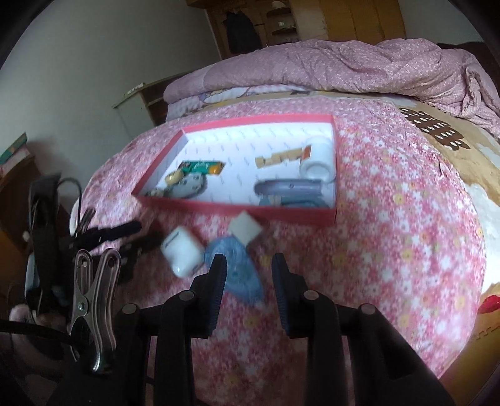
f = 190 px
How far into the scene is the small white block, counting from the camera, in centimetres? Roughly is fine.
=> roughly 18 cm
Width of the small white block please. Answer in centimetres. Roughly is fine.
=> roughly 3 cm
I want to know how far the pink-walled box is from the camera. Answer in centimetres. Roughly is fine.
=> roughly 19 cm
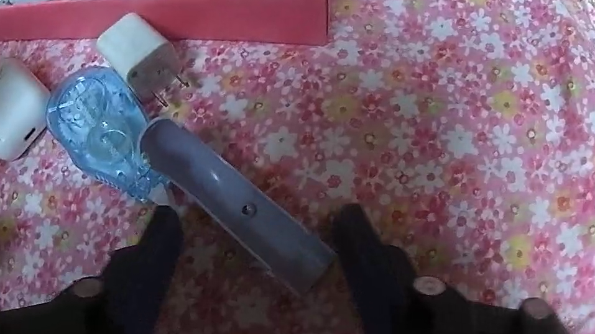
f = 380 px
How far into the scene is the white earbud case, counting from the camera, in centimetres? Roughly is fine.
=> roughly 15 cm
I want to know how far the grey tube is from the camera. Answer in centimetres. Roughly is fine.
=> roughly 12 cm
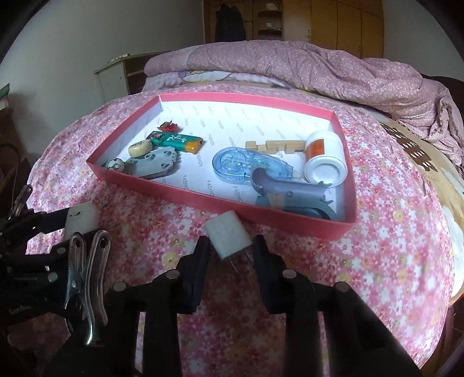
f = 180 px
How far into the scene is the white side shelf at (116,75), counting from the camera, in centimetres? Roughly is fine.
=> roughly 95 cm
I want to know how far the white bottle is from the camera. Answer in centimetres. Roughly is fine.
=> roughly 13 cm
